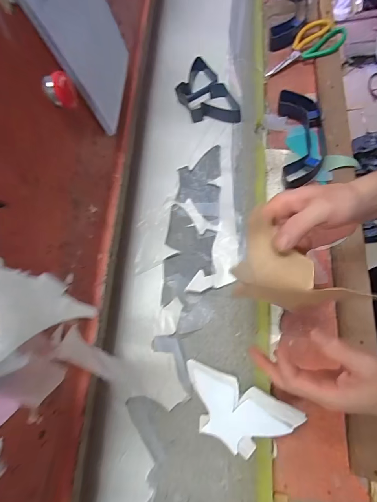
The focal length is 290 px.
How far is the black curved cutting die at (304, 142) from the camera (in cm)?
58.7
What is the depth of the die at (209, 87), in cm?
64.4
